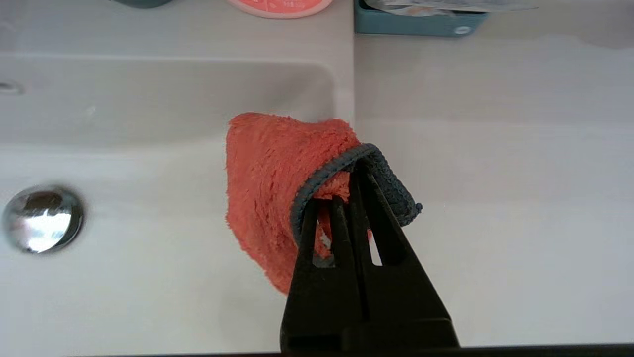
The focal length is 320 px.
depth of the counter at column 495, row 174: 27.9 cm
distance camera to the point at column 568, row 143: 28.2 cm
range to the towel at column 267, row 183: 12.9 cm
more distant: the point at column 189, row 40 or the point at column 254, row 332: the point at column 254, row 332
